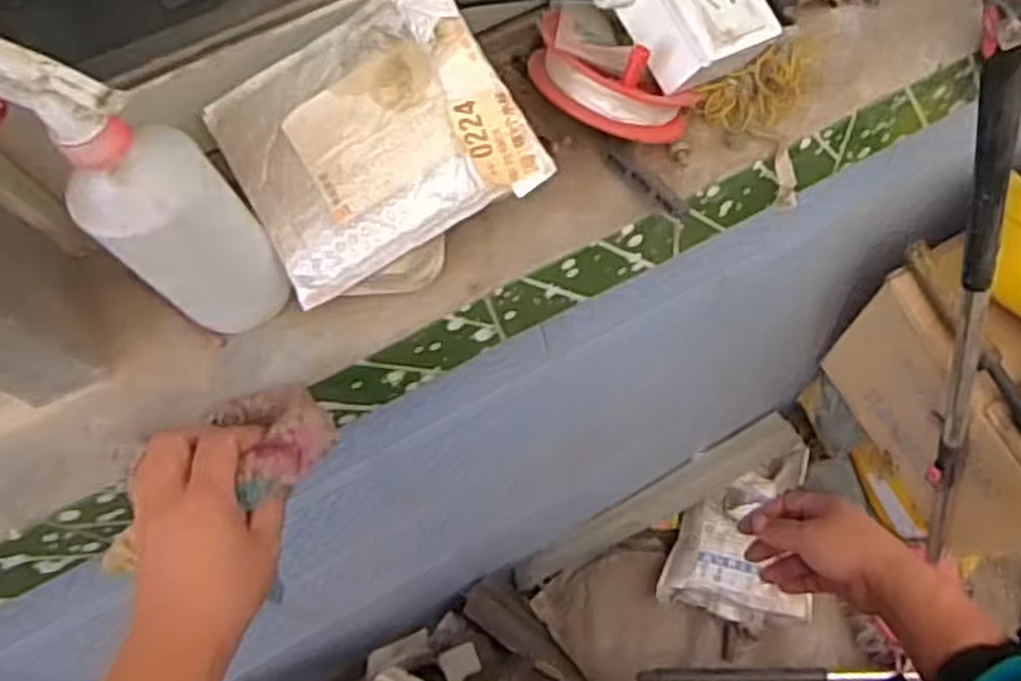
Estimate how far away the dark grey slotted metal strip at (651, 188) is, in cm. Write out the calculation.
Edges: (603, 147), (687, 216)
Physical size ≈ 7.4 cm
Apparent size = sqrt((687 - 603)^2 + (216 - 147)^2) = 109 px
Focal length ≈ 800 px
Distance from the camera = focal length * physical size / apparent size = 800 * 7.4 / 109 = 54.3 cm
